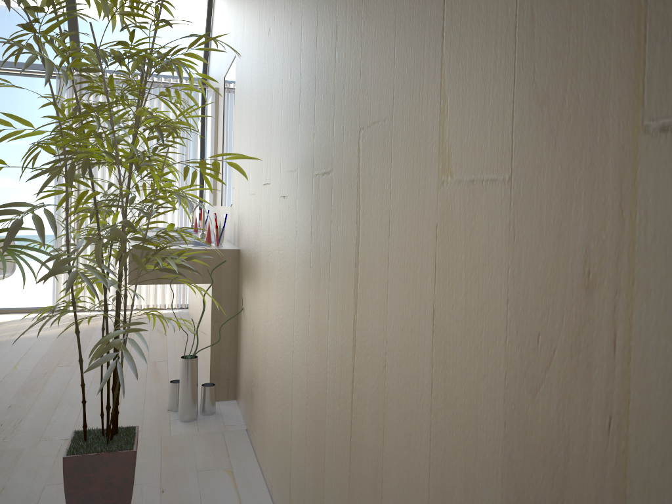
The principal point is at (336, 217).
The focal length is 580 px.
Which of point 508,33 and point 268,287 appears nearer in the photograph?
point 508,33

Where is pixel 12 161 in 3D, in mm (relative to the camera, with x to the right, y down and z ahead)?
(-7816, -1352, 14021)

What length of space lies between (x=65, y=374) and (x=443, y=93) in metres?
3.20

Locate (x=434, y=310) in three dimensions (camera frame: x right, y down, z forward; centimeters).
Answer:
(14, 14, 85)

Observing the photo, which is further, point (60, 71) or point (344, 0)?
point (60, 71)

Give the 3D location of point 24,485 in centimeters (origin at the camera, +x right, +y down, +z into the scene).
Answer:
(-109, 94, 204)

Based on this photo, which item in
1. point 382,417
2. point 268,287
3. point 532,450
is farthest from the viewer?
point 268,287

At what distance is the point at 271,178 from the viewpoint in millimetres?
2138

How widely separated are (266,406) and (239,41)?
195cm

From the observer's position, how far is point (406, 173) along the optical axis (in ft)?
3.14

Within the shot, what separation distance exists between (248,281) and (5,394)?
146cm

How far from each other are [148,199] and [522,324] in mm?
1484

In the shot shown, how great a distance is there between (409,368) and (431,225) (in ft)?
0.79

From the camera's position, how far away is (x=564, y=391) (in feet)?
1.89

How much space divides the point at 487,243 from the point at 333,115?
2.44ft

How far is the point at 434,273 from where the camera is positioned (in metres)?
0.85

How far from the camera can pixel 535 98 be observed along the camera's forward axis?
63 cm

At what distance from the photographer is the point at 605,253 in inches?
20.7

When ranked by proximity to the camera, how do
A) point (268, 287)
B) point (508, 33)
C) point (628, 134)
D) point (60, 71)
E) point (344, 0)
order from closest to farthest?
point (628, 134), point (508, 33), point (344, 0), point (268, 287), point (60, 71)

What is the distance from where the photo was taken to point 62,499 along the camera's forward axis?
6.39 feet

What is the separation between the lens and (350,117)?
1.25 metres

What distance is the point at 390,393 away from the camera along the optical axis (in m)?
1.01

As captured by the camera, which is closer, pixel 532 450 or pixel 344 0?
pixel 532 450
